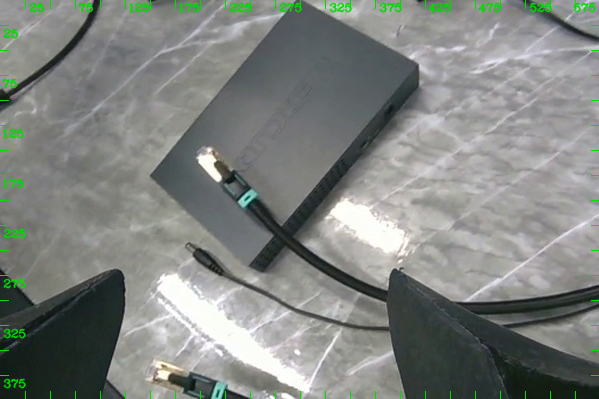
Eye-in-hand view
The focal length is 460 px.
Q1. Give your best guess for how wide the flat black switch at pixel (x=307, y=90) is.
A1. 10.2 cm

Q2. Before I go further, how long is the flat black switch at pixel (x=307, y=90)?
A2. 15.7 cm

